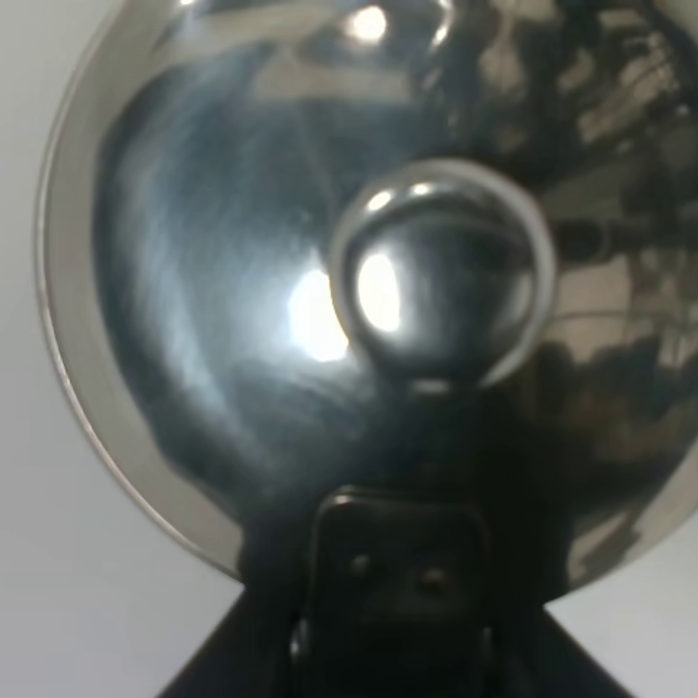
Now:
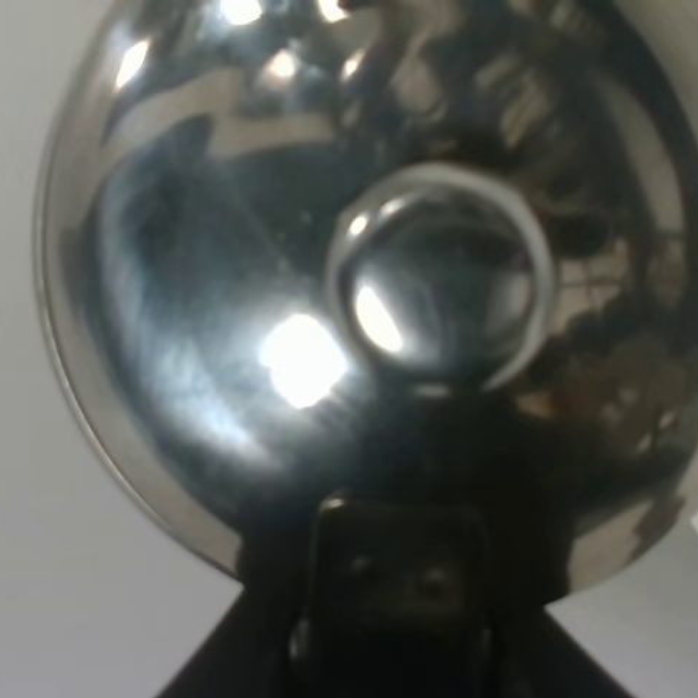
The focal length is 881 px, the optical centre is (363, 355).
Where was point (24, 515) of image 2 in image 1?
out of view
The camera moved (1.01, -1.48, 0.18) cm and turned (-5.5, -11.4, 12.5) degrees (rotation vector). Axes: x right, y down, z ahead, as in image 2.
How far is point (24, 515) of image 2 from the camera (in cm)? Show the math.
Match in image 1: out of view, so can't triangulate
Estimated depth ≈ 27.9 cm
